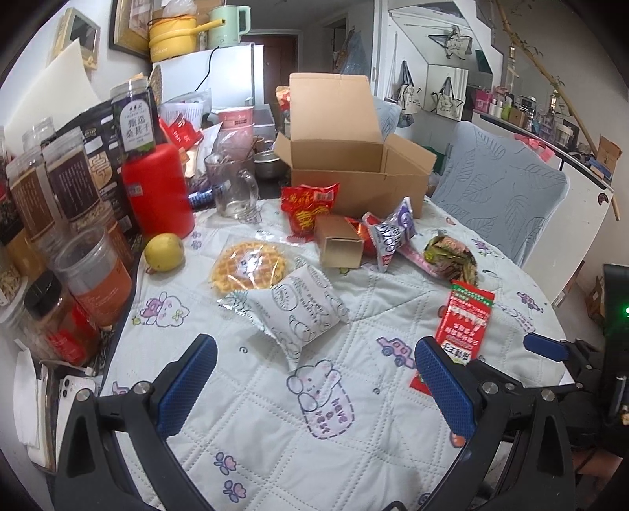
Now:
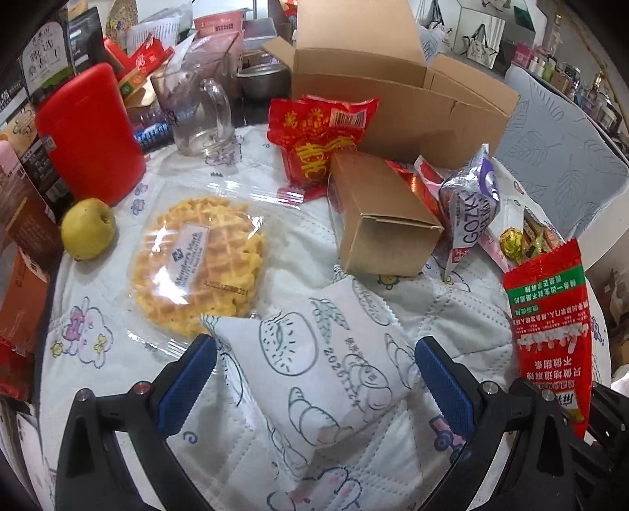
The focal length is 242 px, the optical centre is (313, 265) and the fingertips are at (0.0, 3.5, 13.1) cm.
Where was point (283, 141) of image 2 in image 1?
[289, 210]
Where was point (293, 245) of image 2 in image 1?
[298, 261]
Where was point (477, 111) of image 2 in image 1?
[402, 177]
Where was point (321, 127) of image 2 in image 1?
[309, 201]
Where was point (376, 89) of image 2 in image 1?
[338, 176]
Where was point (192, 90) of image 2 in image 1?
[222, 171]
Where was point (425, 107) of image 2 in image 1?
[367, 183]
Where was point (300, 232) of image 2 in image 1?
[301, 255]
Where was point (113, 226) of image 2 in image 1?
[183, 253]
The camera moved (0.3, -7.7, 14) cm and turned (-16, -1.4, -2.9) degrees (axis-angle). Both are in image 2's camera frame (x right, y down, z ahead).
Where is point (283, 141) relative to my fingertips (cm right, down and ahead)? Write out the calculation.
In image 1: (289, 210)
Lens distortion: too large to triangulate
Depth by eye: about 16.9 cm
Right of the camera: about -2.3 cm
Down from the camera: about -9.7 cm
From the fingertips = (right, down, depth) - fingertips = (-2.3, -9.7, 16.9) - (0.0, 3.5, 13.1) = (-2.3, -13.2, 3.8) cm
Between the fingers? no
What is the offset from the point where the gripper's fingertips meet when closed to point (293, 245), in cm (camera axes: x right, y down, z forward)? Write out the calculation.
In image 1: (298, 261)
Lens distortion: small
Corrected for the turn = (298, 261) rotated by (16, 1.4, 2.9) degrees = (305, 191)
Parallax in y = 191 - 245 = -54 px
Pixels from centre = 191 - 265 = -74 px
Depth = (focal length * move down - pixels from centre * move ahead) / parallax = (242 * (-7.7) - (-74) * 14) / (-54) = (-1863.4 - (-1036)) / (-54) = -827.4 / (-54) = 15.3 cm
Right of the camera = (x - centre x) * depth / focal length = (293 - 313) * 15.3 / 242 = -1.3 cm
Down from the camera = (y - centre y) * depth / focal length = (245 - 265) * 15.3 / 242 = -1.3 cm
From the fingertips = (right, down, depth) - fingertips = (-1.3, -1.3, 15.3) - (0.0, 3.5, 13.1) = (-1.3, -4.8, 2.2) cm
Between the fingers? no
